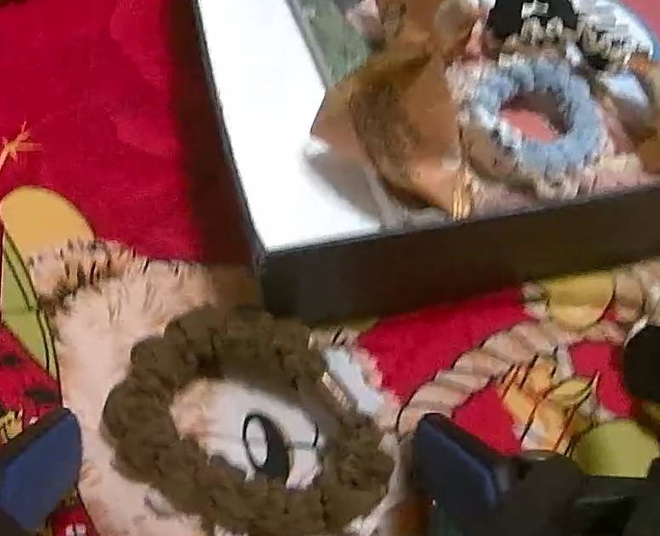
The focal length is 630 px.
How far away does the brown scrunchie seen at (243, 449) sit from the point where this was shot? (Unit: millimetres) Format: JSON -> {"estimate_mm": 160}
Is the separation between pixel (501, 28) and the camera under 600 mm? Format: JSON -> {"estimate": true}
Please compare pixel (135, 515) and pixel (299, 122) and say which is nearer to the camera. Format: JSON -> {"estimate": "pixel (135, 515)"}
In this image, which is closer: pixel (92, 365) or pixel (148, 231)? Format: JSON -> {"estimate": "pixel (92, 365)"}
